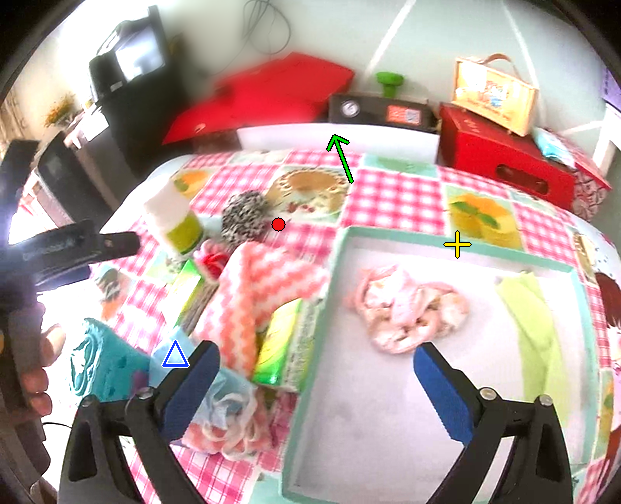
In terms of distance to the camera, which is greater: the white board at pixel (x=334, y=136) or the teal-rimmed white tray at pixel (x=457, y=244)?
white board
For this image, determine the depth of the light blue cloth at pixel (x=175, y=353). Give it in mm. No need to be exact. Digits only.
150
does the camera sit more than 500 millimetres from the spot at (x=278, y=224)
no
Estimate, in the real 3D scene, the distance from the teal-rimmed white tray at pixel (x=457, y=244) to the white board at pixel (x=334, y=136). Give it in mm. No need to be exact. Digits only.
303
